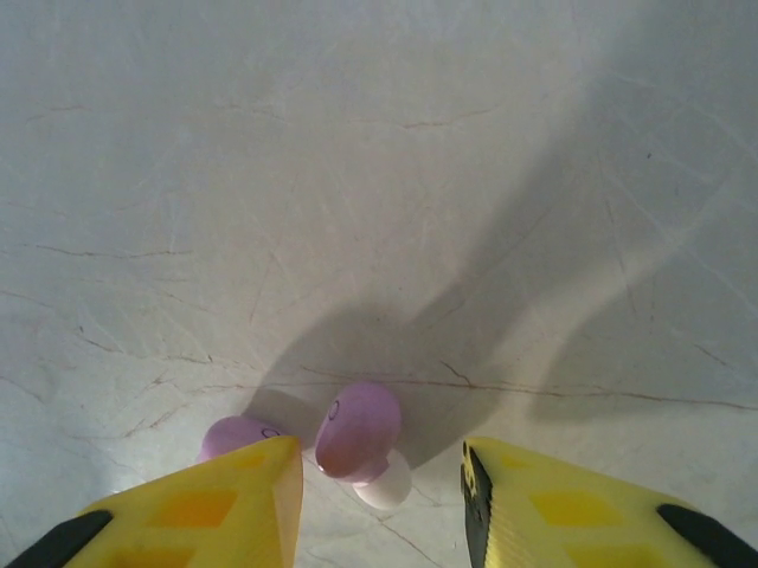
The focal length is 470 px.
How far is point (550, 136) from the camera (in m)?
0.086
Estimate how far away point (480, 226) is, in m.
0.092
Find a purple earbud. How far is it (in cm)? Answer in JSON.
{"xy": [359, 431], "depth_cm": 9.2}
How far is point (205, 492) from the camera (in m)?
0.069
